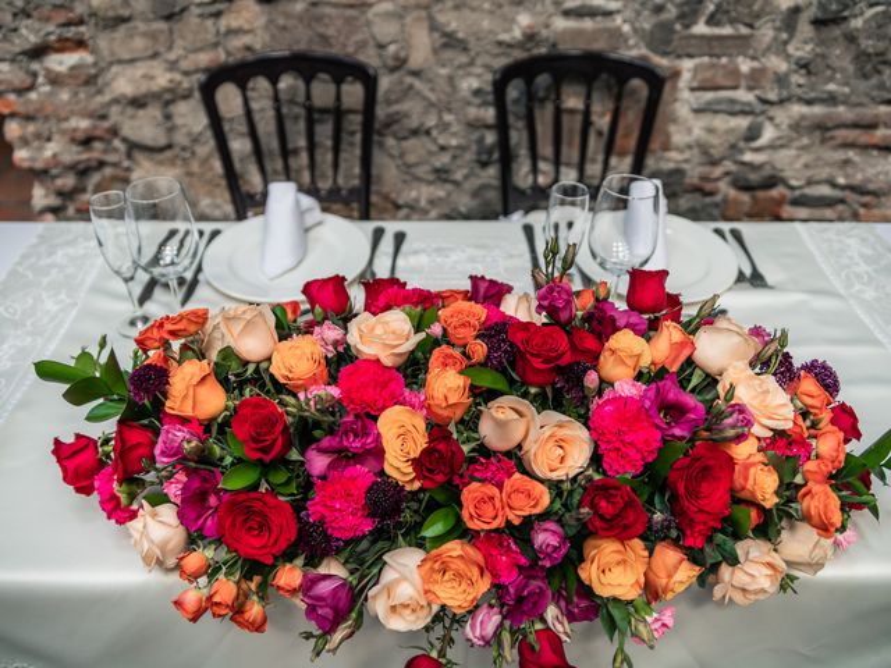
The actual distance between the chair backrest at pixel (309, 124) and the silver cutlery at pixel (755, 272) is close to 1.07m.
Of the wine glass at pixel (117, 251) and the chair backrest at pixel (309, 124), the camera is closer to the wine glass.
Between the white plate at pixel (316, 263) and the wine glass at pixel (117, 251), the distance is 0.35m.
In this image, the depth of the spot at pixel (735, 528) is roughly 1.44m.
